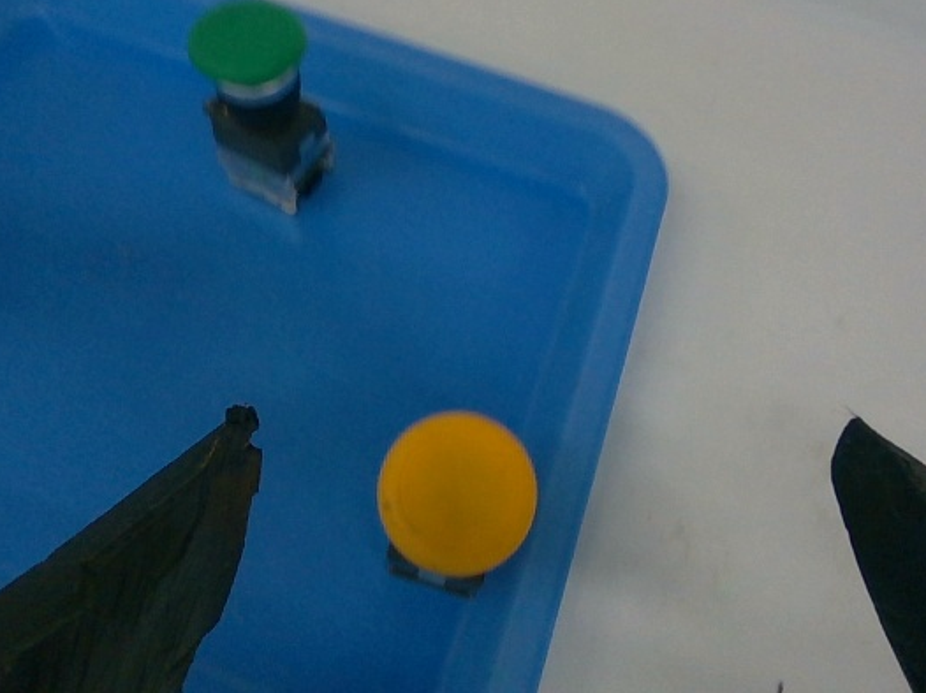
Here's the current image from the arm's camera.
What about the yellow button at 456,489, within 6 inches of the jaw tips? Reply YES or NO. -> YES
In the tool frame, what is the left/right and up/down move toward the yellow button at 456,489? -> left 0.6 inches, then down 2.2 inches
